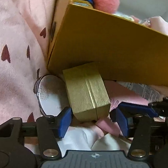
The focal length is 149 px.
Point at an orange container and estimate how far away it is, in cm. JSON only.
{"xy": [124, 49], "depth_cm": 17.0}
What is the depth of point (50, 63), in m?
0.182
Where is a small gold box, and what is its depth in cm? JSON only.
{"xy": [87, 91], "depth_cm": 15.9}
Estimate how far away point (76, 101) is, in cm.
15.3
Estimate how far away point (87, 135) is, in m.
0.168
